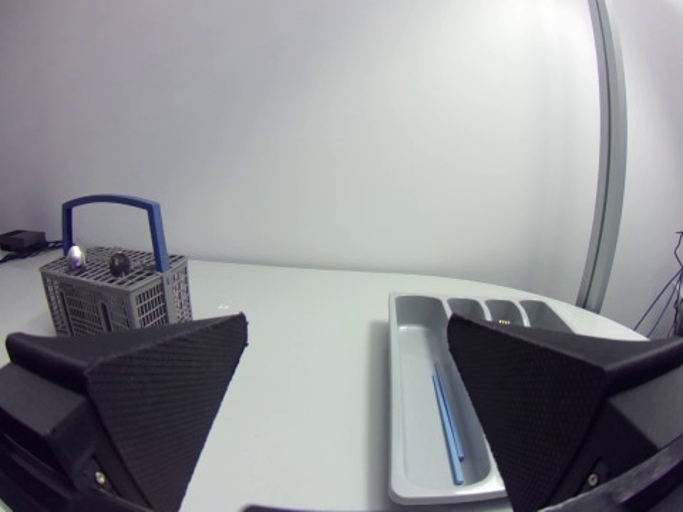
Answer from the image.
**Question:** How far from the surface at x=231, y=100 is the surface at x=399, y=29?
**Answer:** approx. 46.5 cm

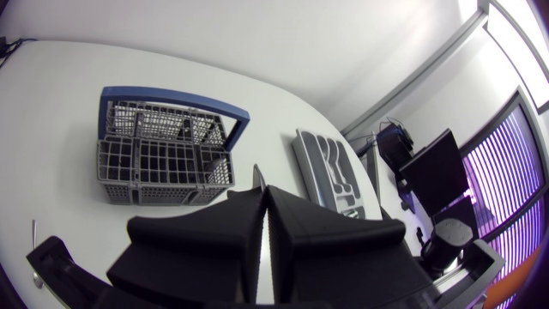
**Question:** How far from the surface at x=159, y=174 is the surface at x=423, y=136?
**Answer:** approx. 236.0 cm

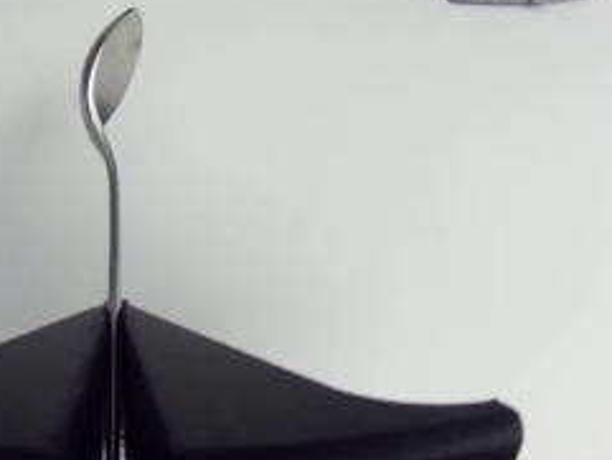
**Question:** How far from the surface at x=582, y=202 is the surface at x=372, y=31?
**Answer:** approx. 15.3 cm

